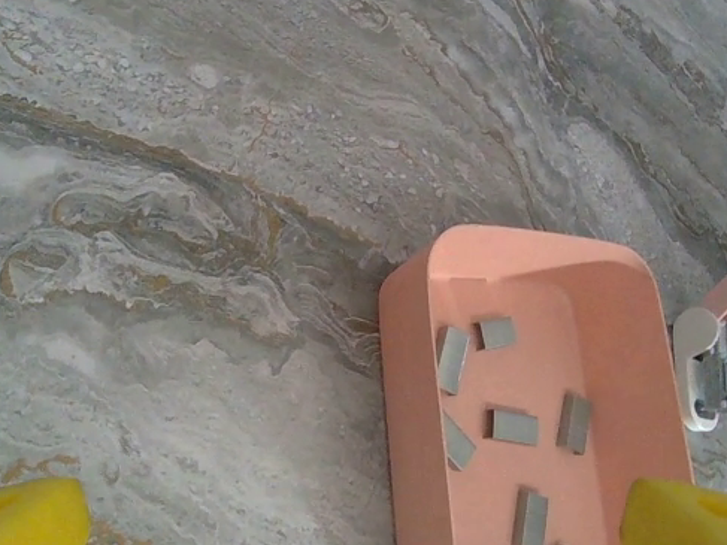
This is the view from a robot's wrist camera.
<question>Given point x=453, y=465 and the stapler at x=715, y=366, return the one closer to the camera.
a. the stapler at x=715, y=366
b. point x=453, y=465</question>
<answer>b.</answer>
<question>Given point x=17, y=477 and point x=594, y=141, return the one closer to the camera.
a. point x=594, y=141
b. point x=17, y=477</question>
<answer>b.</answer>
<question>Given point x=338, y=251 and point x=563, y=127, return the one closer to the camera.
a. point x=338, y=251
b. point x=563, y=127</question>
<answer>a.</answer>
<question>please estimate depth for point x=63, y=226
a. 29.5 centimetres
b. 18.5 centimetres</question>
<answer>b.</answer>
<question>How far is point x=17, y=477 to the stapler at x=715, y=366?
a. 65.2 centimetres
b. 8.7 centimetres
c. 33.3 centimetres
d. 17.0 centimetres</question>
<answer>c.</answer>
